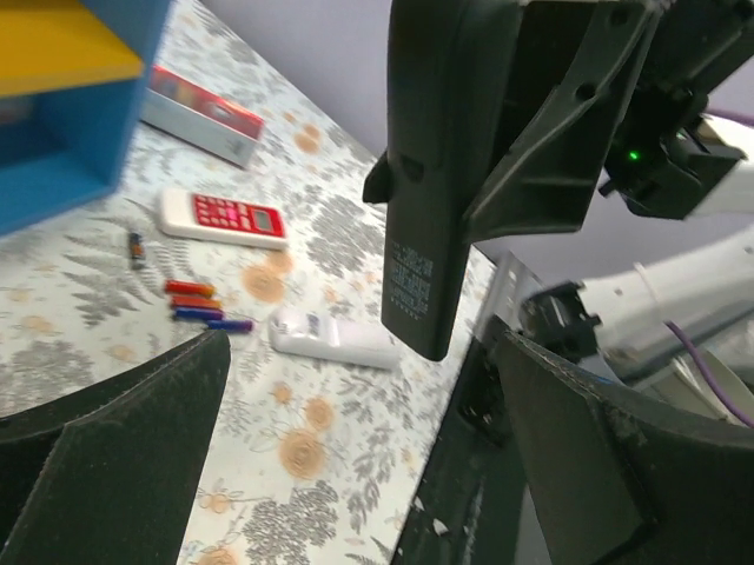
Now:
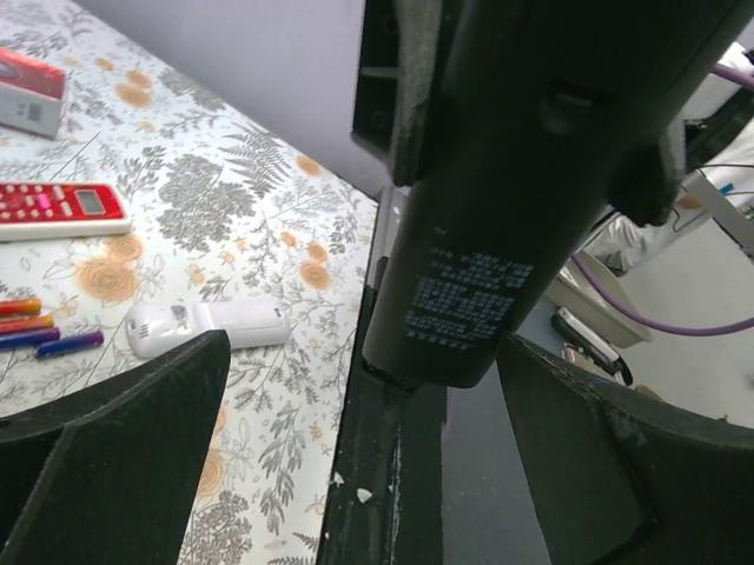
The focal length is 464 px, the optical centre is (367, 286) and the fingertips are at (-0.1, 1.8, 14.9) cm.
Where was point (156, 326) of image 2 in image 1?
[293, 328]
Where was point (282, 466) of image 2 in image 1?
[371, 475]
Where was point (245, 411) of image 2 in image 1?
[349, 418]
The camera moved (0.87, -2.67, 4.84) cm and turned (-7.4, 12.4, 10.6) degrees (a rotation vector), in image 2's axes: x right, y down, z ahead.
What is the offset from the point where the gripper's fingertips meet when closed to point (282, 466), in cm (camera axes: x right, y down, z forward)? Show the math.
Same point in image 1: (371, 475)
Lens distortion: small
With the camera's turn undone = (371, 475) rotated by (7.4, -12.4, -10.6) degrees = (300, 416)
Shift in y = 416 − 466 = -50 px
Pixels from centre = 416 − 286 = 130 px
Depth = (focal length × move down − pixels from centre × move ahead) ÷ shift = (464 × (-2.67) − 130 × 4.84) ÷ (-50) = (-1238.88 − 629.2) ÷ (-50) = -1868.08 ÷ (-50) = 37.4 cm
Right of the camera = (x − centre x) × depth ÷ focal length = (282 − 367) × 37.4 ÷ 464 = -6.9 cm
Down from the camera = (y − centre y) × depth ÷ focal length = (466 − 286) × 37.4 ÷ 464 = 14.5 cm
From the fingertips = (right, down, depth) − fingertips = (-6.9, 14.5, 37.4) − (-0.1, 1.8, 14.9) = (-6.8, 12.7, 22.5) cm
Between the fingers? no
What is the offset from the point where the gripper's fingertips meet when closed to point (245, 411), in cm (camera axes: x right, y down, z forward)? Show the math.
Same point in image 1: (349, 418)
Lens distortion: small
With the camera's turn undone = (349, 418) rotated by (7.4, -12.4, -10.6) degrees = (268, 368)
Shift in y = 368 − 411 = -43 px
Pixels from centre = 368 − 286 = 82 px
Depth = (focal length × move down − pixels from centre × move ahead) ÷ shift = (464 × (-2.67) − 82 × 4.84) ÷ (-43) = (-1238.88 − 396.88) ÷ (-43) = -1635.76 ÷ (-43) = 38.0 cm
Right of the camera = (x − centre x) × depth ÷ focal length = (245 − 367) × 38.0 ÷ 464 = -10.0 cm
Down from the camera = (y − centre y) × depth ÷ focal length = (411 − 286) × 38.0 ÷ 464 = 10.2 cm
From the fingertips = (right, down, depth) − fingertips = (-10.0, 10.2, 38.0) − (-0.1, 1.8, 14.9) = (-9.9, 8.4, 23.1) cm
Between the fingers? no
